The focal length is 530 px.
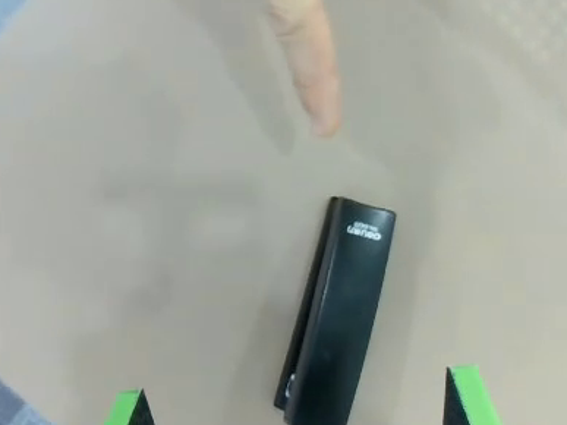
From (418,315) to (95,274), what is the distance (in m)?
0.181

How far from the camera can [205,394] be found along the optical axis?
282 millimetres

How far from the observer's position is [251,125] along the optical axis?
0.936 feet

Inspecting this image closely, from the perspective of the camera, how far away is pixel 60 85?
280 millimetres

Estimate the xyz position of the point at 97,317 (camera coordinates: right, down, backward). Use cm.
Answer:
(-10.3, 5.8, -28.0)

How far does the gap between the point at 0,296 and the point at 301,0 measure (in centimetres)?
23.3

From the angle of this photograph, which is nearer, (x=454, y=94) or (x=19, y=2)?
(x=454, y=94)

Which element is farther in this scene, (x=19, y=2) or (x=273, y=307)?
(x=19, y=2)

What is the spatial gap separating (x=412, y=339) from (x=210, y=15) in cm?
21.5

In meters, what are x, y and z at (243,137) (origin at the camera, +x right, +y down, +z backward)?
(-0.021, -0.041, -0.285)

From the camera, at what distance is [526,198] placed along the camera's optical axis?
0.959 ft

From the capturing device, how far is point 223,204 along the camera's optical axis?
0.932 ft

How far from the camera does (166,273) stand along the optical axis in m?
0.282

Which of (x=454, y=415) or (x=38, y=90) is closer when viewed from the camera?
(x=454, y=415)

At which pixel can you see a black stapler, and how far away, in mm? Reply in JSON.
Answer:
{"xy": [336, 314], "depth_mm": 237}

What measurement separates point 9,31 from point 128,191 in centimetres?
12.7

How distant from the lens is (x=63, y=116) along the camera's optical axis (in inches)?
11.03

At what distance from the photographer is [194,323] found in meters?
0.282
